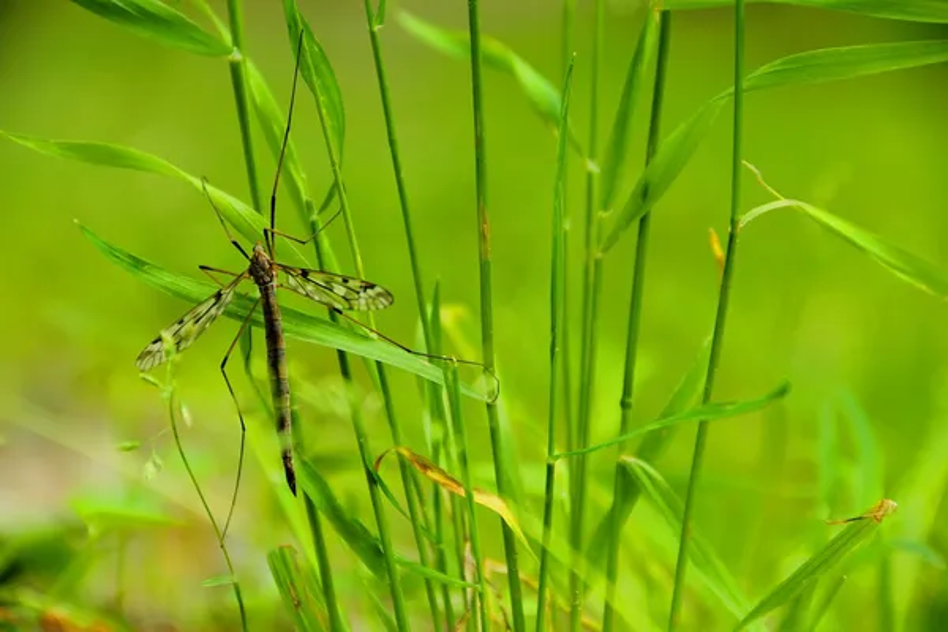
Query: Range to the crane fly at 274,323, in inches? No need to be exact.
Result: Close to 7 in.
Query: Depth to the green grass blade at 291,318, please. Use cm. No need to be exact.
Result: 17 cm, roughly.
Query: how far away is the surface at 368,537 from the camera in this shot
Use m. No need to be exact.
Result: Looks like 0.17 m.
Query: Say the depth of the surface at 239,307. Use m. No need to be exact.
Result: Depth: 0.17 m.
